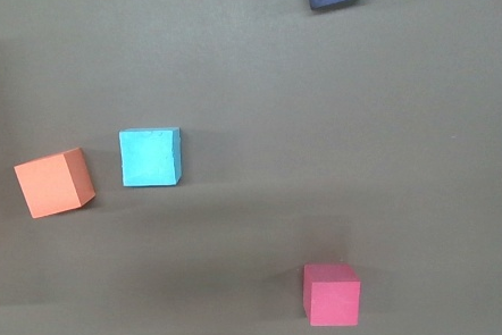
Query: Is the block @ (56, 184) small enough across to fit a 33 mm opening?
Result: No.
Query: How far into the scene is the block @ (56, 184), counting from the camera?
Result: 491 mm.
